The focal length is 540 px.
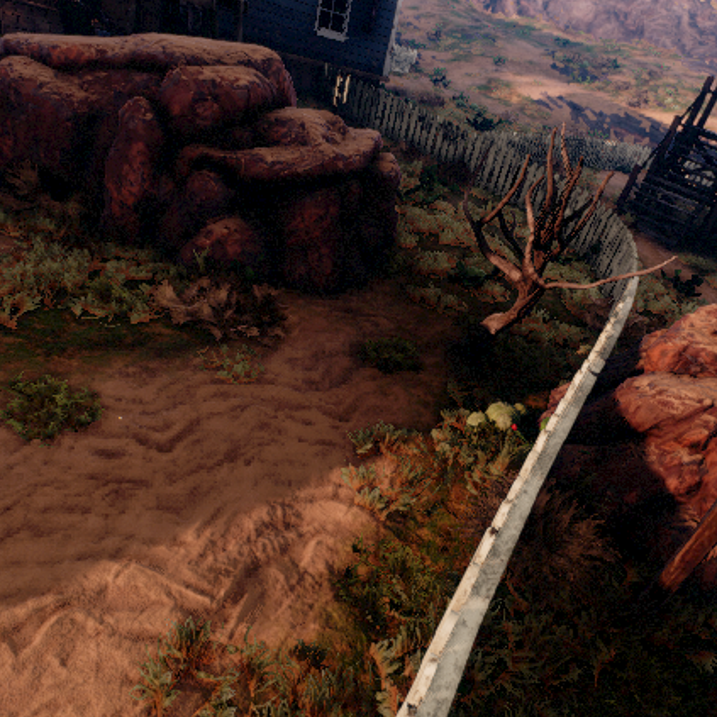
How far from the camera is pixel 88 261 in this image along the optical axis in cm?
594

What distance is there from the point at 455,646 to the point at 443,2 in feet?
168

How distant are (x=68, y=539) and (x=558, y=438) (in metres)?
3.06

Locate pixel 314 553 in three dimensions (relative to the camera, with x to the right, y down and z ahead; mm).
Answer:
(-260, 1250, 3459)

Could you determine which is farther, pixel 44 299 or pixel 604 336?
pixel 44 299

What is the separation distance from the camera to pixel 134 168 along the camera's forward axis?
6137 mm

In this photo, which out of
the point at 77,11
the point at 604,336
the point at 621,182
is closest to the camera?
the point at 604,336

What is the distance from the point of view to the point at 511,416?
473 centimetres

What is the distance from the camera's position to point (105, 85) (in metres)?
6.46

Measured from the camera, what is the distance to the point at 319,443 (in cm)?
437

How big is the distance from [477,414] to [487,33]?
4261cm

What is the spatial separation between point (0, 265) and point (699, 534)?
20.3 ft

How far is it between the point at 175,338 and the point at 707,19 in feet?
173

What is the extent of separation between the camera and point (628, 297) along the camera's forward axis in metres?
6.19

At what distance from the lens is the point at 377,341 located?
19.1 feet

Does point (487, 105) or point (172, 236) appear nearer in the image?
point (172, 236)

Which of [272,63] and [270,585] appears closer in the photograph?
[270,585]

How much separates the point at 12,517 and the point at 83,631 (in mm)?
889

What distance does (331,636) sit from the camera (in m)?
3.01

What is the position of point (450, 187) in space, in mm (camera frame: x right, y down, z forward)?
(2020, -3614, 11580)

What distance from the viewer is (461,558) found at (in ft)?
11.9

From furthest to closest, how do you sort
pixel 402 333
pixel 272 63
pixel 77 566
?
pixel 272 63 → pixel 402 333 → pixel 77 566

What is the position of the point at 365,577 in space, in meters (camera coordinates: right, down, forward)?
(0.06, 1.39, 3.38)
